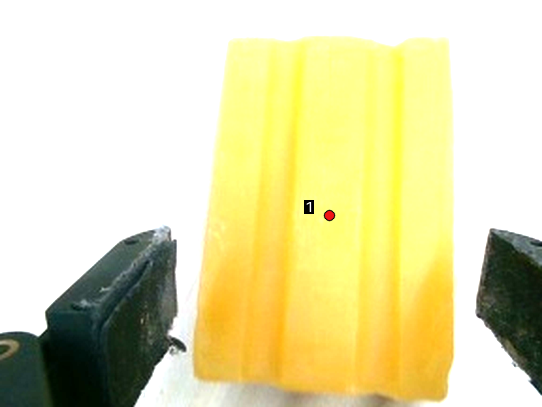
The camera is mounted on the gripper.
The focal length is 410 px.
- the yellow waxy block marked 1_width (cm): 6.9
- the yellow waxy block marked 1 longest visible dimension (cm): 10.3
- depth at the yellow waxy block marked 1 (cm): 11.5
